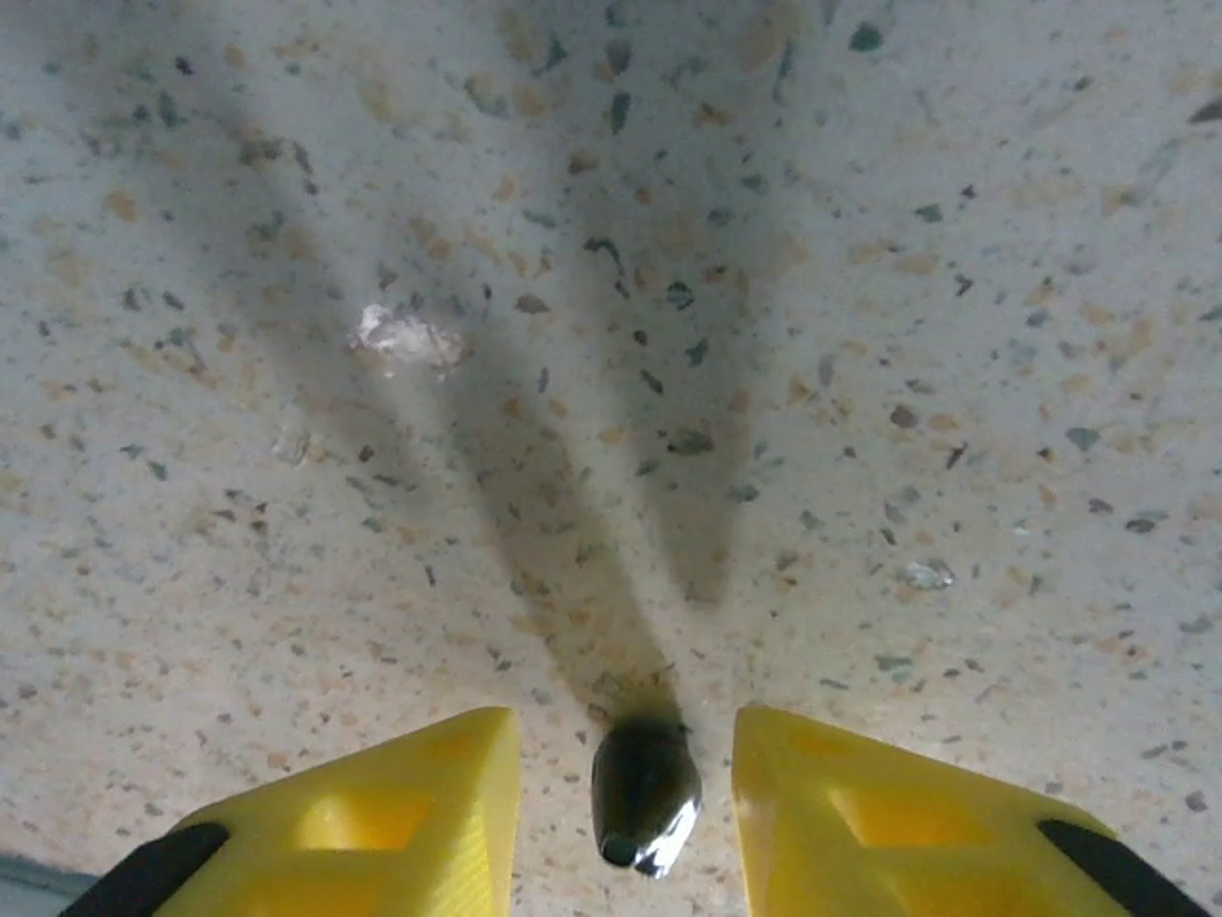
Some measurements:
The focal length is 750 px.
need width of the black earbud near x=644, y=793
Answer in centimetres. Around 1.4 cm.
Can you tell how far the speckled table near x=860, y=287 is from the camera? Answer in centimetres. Around 6.5 cm.
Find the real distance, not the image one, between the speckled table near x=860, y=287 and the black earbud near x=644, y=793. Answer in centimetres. Around 6.4 cm.
